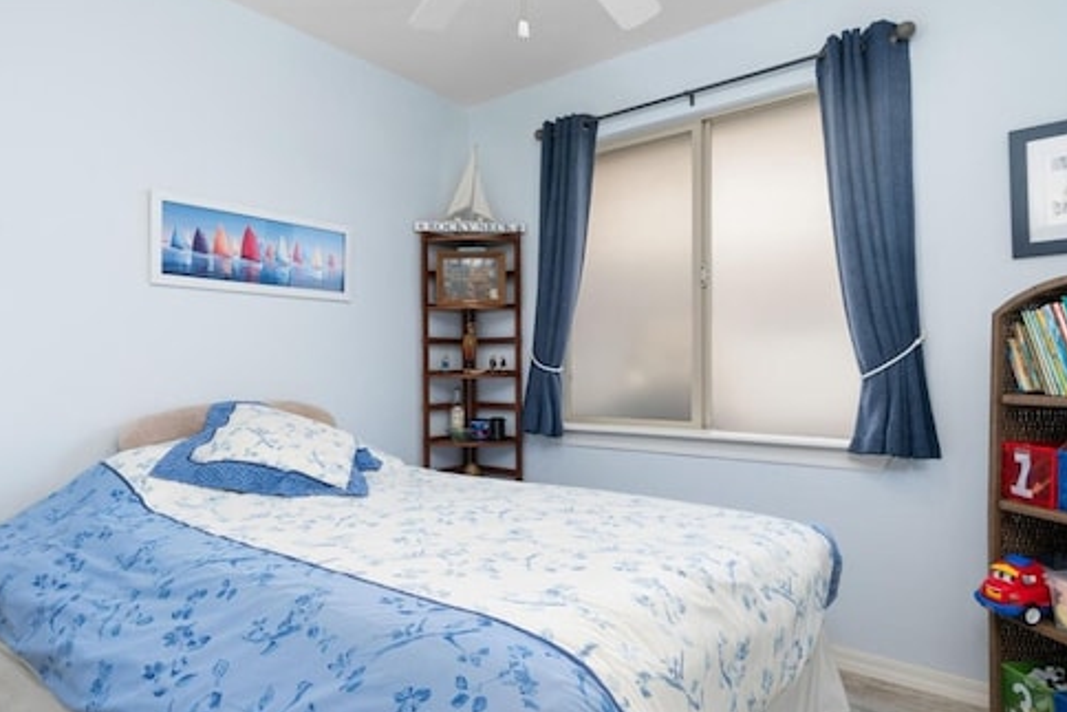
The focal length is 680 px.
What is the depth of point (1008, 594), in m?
2.02
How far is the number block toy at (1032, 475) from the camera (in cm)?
206.8
